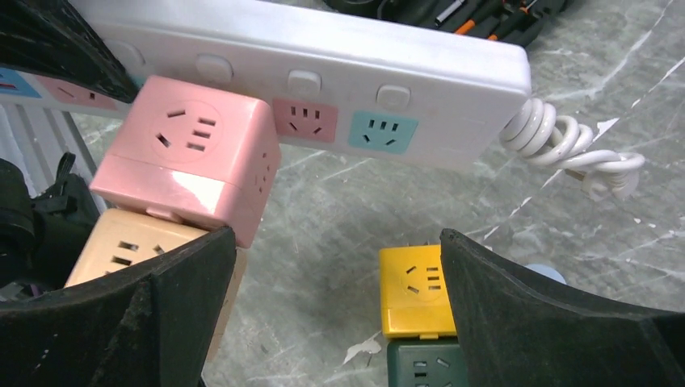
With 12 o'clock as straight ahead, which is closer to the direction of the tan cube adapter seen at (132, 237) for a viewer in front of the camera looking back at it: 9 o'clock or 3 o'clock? 3 o'clock.
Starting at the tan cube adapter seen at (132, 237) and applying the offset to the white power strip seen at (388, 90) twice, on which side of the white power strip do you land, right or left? Right.
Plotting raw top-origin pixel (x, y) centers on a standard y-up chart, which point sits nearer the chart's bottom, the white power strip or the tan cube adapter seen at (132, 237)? The white power strip.
